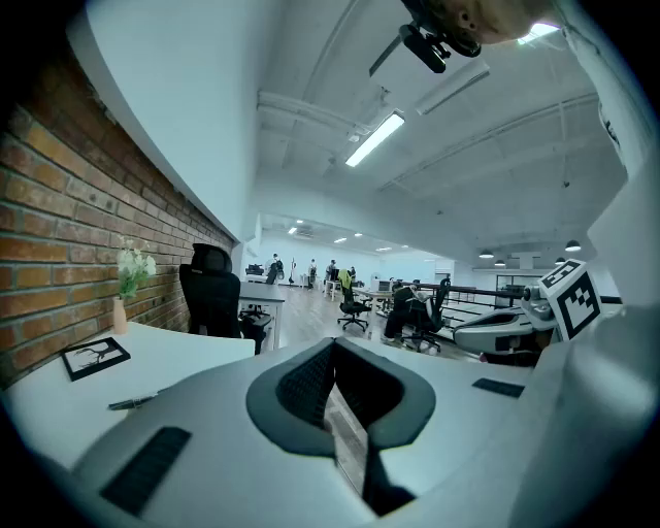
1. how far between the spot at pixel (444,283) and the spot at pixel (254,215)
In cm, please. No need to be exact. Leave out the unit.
353
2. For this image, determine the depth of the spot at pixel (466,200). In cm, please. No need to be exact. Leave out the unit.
327
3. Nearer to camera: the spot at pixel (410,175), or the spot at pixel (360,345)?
spot at pixel (360,345)
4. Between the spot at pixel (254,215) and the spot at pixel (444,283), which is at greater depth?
spot at pixel (254,215)
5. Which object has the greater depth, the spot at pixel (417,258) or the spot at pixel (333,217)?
spot at pixel (417,258)
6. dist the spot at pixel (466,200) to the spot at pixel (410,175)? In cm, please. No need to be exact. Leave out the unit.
197
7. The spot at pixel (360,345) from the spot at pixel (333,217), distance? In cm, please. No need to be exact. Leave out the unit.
331
